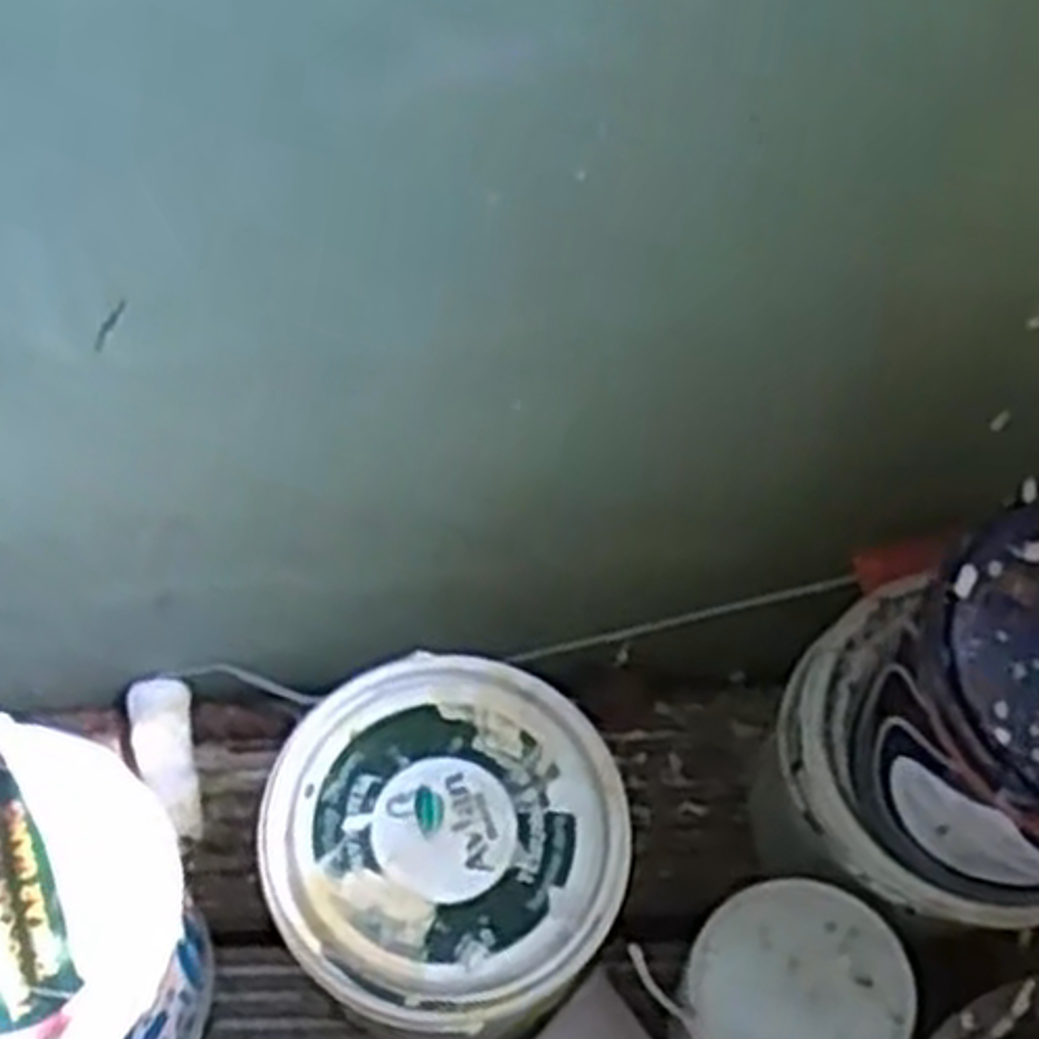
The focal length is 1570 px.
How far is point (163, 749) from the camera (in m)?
0.964
